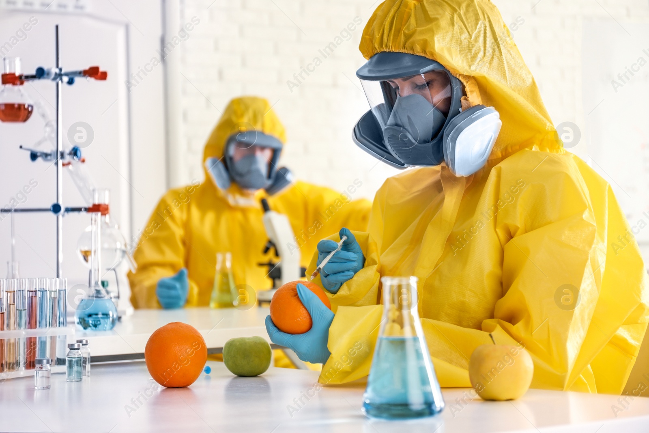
**Question:** Which spans more at its longest, the flask with blue liquid @ x=97, y=294 or the test tube @ x=21, y=321?
A. the flask with blue liquid
B. the test tube
**Answer:** A. the flask with blue liquid

**Question:** Measure the test tube @ x=21, y=321 to the metal stand rod @ x=58, y=164, straight line.
A. 0.4 meters
B. 0.7 meters
**Answer:** A. 0.4 meters

**Question:** Would the blue latex glove @ x=311, y=337 make it through a 0.041 meters-wide passage?
A. Yes
B. No
**Answer:** B. No

